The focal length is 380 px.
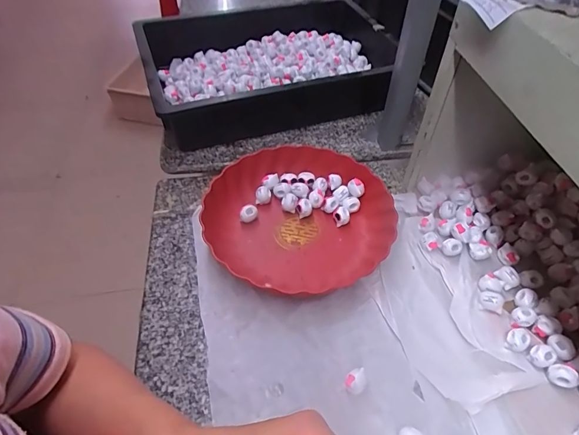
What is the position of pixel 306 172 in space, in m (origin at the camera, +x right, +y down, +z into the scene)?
(0.026, -0.069, 0.574)

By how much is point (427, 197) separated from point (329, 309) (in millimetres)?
210

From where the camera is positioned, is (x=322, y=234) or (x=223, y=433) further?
(x=322, y=234)

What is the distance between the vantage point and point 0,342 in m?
0.241

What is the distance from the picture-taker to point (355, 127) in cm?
68.1

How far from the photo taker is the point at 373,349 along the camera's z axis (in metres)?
0.415

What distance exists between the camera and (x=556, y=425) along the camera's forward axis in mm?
349

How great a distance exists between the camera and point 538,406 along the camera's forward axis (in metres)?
0.360

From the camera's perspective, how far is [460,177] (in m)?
0.537

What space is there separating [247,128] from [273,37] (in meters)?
0.282

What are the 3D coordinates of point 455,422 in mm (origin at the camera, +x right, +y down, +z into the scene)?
(162, 200, 365)

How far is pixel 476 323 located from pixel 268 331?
234mm

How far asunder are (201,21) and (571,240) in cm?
74.6

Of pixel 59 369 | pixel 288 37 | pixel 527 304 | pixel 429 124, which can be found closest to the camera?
pixel 59 369

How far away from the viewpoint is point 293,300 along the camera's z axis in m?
0.448

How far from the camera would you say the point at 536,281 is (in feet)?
1.444

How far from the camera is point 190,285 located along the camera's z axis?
47.0cm

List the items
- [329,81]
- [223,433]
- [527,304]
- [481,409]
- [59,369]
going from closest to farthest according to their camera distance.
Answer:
[223,433]
[59,369]
[481,409]
[527,304]
[329,81]

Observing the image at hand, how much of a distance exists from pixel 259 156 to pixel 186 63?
0.382m

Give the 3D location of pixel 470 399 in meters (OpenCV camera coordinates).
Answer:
(0.181, 0.182, 0.372)

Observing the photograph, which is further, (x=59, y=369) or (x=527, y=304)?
(x=527, y=304)

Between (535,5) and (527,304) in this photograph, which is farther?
(527,304)

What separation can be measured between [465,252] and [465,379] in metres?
0.156
